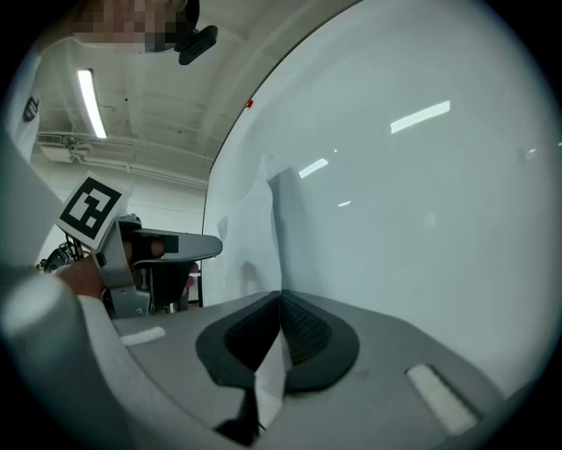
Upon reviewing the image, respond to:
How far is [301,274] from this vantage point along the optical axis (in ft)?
0.35

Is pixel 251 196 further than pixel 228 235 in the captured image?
No

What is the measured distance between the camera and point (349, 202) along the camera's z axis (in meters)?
0.08

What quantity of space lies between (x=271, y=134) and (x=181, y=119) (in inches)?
131.11

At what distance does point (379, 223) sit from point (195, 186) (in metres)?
3.59

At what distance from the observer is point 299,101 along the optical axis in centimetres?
13.2

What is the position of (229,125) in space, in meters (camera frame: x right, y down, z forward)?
(-1.083, -2.060, 2.308)

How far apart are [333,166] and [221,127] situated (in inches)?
128.25

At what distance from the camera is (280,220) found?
5.46 inches

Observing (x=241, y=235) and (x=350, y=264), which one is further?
(x=241, y=235)

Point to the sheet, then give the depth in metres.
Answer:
(255, 237), 0.153 metres

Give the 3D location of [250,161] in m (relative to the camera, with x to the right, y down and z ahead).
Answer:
(-0.054, -0.110, 0.219)

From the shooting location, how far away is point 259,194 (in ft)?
0.50

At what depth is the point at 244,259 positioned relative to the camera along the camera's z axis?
17.1 centimetres

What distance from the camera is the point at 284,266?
13.2cm

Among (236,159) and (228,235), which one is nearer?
(228,235)

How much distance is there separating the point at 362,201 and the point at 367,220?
12 millimetres

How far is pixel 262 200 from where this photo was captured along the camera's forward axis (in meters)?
0.15
